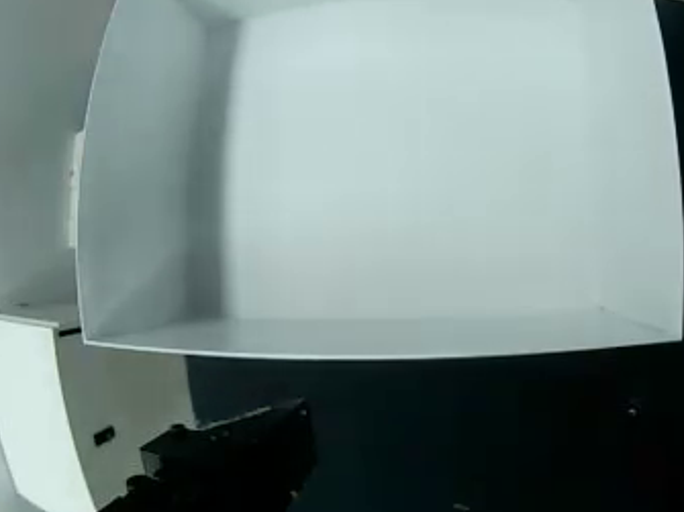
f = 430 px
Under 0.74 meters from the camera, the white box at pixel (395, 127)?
yes
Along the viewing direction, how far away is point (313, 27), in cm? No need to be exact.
Roughly 37 centimeters from the viewpoint.
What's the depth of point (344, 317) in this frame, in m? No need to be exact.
That's 0.36 meters.
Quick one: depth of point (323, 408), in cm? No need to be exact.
36 centimeters from the camera.
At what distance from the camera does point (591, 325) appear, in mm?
Somewhere near 241 millimeters.
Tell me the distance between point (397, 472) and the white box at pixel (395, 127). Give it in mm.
My estimate is 298 millimeters.
